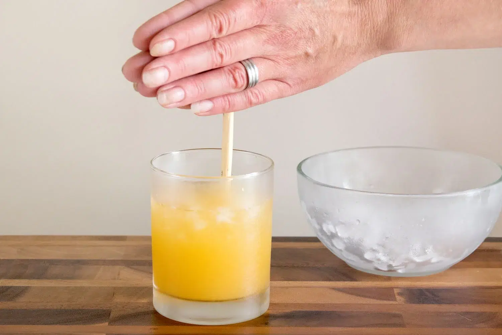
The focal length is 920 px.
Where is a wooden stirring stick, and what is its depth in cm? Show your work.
Position in the image: (227, 144)
Endpoints: (226, 176), (228, 113)
Size in the image = sqrt((228 - 226)^2 + (176 - 113)^2) = 63 px
Actual size: about 4.1 cm
Depth = focal length * actual size / size in the image = 920 * 4.1 / 63 = 59.9 cm
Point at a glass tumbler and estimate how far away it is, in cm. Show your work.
Position in the image: (211, 236)
Endpoints: (211, 148), (211, 323)
Size in the image = 323 - 148 = 175 px
Actual size: about 11.5 cm
Depth = focal length * actual size / size in the image = 920 * 11.5 / 175 = 60.5 cm
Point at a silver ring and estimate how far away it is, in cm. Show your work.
Position in the image: (251, 72)
Endpoints: (248, 58), (254, 85)
Size in the image = sqrt((254 - 248)^2 + (85 - 58)^2) = 28 px
Actual size: about 1.9 cm
Depth = focal length * actual size / size in the image = 920 * 1.9 / 28 = 62.4 cm
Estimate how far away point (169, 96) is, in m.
0.597
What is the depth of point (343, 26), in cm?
65.8
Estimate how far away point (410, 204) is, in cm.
64.4
